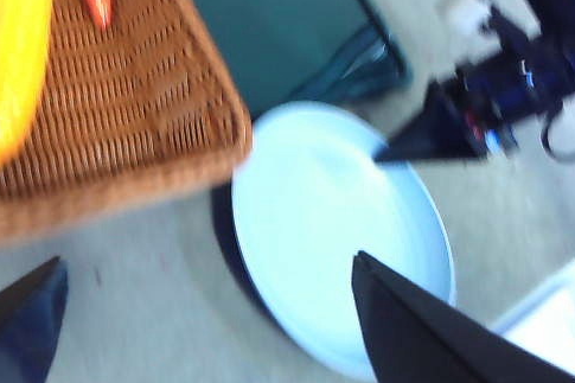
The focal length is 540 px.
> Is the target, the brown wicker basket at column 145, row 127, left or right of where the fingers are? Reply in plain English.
Left for the brown wicker basket at column 145, row 127.
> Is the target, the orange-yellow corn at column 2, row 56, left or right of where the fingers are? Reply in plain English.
Left for the orange-yellow corn at column 2, row 56.
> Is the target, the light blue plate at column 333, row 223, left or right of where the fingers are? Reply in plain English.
Right for the light blue plate at column 333, row 223.
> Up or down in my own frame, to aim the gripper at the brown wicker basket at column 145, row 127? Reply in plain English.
Go down.
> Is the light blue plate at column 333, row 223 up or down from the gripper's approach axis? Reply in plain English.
Move down.
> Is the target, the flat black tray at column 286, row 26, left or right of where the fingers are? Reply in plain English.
Right for the flat black tray at column 286, row 26.
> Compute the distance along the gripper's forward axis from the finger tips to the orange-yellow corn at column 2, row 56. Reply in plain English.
I'd say 7.6 inches.
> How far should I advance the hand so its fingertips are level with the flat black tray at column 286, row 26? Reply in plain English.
Something like 16.5 inches.
